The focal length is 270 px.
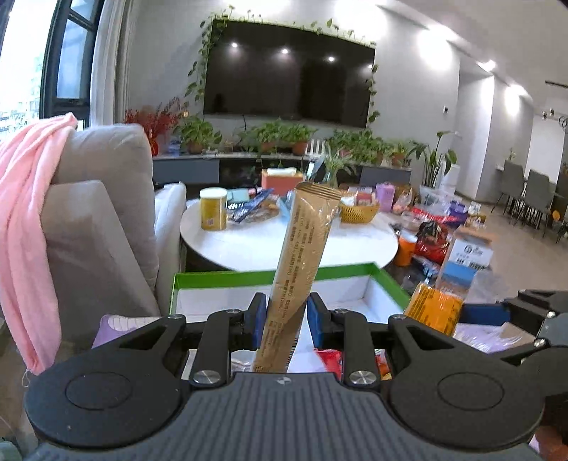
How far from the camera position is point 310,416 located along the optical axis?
1.86 inches

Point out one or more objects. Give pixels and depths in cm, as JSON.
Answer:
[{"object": "long tan foil stick packet", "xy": [302, 262], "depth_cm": 13.2}]

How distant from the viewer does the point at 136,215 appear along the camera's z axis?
1.355 feet

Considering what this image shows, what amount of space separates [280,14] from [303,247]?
2652mm

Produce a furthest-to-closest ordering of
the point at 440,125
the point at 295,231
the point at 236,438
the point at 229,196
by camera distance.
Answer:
the point at 440,125
the point at 229,196
the point at 295,231
the point at 236,438

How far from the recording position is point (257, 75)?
6.689 feet

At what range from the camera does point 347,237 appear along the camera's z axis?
85.5 cm

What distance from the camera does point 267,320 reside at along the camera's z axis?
0.14 metres

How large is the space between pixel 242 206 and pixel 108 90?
1679mm

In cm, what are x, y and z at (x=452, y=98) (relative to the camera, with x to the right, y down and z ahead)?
(219.5, -181.7, 260.8)

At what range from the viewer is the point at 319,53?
2.05 metres

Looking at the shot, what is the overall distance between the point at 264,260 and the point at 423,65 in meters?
3.15

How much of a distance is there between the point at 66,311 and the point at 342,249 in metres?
0.71

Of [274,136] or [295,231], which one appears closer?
[295,231]

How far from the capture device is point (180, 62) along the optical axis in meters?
1.83

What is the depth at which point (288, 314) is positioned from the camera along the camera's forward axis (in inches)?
5.43

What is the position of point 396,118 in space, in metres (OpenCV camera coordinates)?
(1.242, -1.318, 2.542)

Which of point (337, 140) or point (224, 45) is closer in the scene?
point (224, 45)
